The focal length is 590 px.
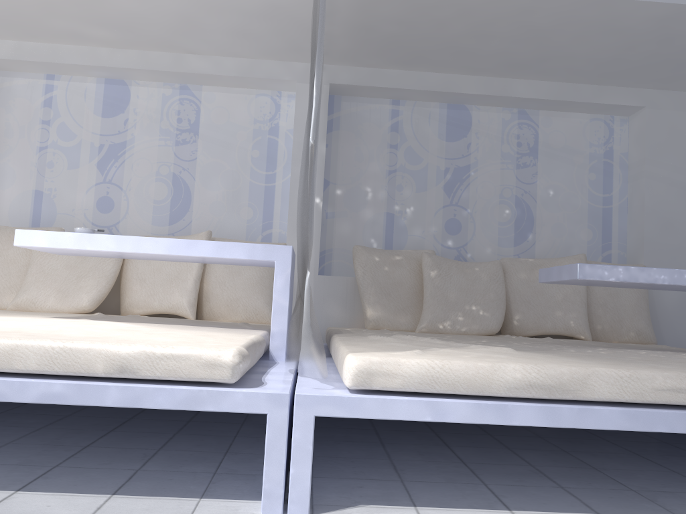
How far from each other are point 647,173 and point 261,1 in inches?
100

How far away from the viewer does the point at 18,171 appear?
370 centimetres

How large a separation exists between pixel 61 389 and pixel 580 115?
3576mm

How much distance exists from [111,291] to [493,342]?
7.20 feet

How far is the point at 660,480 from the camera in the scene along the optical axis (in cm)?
199

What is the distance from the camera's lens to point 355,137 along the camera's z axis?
383 cm

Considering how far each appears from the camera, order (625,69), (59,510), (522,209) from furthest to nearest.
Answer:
1. (522,209)
2. (625,69)
3. (59,510)

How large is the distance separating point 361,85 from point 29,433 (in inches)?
102

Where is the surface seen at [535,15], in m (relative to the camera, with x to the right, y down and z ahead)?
(0.95, -1.19, 2.92)

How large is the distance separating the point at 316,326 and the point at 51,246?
1.27 m

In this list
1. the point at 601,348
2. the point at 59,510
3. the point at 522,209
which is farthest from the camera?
the point at 522,209

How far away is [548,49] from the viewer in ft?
10.8

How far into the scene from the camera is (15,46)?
3.56 m

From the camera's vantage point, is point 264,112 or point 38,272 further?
point 264,112

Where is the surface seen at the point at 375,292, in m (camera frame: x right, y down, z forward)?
(0.19, 0.20, 3.43)

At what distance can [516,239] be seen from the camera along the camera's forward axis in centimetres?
384

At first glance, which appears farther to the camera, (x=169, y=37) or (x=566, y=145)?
(x=566, y=145)

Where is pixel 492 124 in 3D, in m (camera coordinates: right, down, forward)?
(0.98, -0.87, 3.89)

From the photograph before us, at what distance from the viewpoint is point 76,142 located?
3.73 metres

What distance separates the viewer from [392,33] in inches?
126

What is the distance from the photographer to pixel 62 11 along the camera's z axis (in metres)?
3.15

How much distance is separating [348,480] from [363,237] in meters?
2.14
